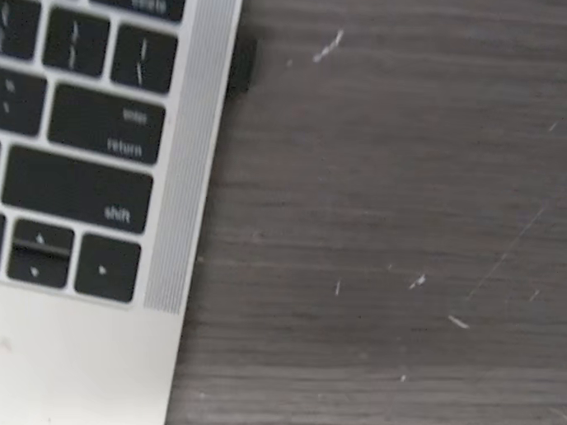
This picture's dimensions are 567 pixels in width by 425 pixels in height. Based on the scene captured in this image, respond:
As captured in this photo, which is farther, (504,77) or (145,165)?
(504,77)

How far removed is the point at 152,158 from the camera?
0.518 ft

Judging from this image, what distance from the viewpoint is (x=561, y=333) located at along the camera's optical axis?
18.0 cm

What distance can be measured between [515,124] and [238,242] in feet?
0.31

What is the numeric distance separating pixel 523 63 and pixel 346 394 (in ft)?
0.36

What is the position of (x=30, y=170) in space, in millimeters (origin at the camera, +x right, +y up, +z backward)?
(-70, 10, -153)

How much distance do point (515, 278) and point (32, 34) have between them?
0.517 ft

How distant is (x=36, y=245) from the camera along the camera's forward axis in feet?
0.50

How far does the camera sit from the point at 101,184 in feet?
0.51

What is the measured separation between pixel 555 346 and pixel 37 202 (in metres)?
0.16

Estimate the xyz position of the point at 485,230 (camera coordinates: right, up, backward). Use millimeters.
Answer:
(63, -7, -179)

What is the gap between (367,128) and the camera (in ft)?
0.57

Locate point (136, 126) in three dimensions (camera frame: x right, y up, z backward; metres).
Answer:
(-0.041, 0.021, -0.158)

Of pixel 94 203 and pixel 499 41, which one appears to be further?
pixel 499 41

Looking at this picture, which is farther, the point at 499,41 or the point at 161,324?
the point at 499,41

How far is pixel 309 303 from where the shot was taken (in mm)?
168

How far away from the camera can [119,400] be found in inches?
5.93

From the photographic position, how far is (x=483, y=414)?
0.17 meters

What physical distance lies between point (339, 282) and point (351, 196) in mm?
25

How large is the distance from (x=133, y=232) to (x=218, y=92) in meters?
0.04

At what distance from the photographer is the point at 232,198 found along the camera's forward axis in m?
0.17
